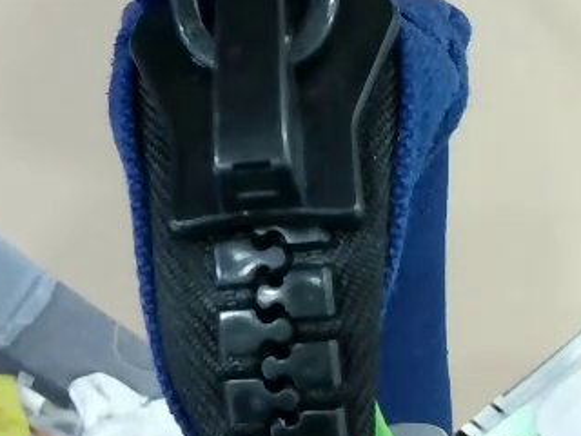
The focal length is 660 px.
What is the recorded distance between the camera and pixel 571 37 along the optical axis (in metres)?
0.38

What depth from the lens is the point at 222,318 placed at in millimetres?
70

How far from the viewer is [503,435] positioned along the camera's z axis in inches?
26.95

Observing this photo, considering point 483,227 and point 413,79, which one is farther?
point 483,227

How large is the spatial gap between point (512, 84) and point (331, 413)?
1.178 ft

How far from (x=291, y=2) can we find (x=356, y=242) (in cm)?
3.1

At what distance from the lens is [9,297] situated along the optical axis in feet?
4.67

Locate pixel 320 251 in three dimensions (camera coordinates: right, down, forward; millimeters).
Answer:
(3, 4, 70)

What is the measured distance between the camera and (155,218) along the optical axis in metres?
0.08

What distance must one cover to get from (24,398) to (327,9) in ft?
5.00

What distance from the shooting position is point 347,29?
83 millimetres

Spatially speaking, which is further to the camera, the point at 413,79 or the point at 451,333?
the point at 451,333

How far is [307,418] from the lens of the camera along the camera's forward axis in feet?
0.23

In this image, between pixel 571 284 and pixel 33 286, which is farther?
pixel 33 286

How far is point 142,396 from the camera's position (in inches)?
60.43

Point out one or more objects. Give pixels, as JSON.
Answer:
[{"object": "dark navy pouch", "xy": [427, 146]}]

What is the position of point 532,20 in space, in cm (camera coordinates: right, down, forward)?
(14.8, -11.9, 37.2)

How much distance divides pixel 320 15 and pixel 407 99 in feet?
0.07
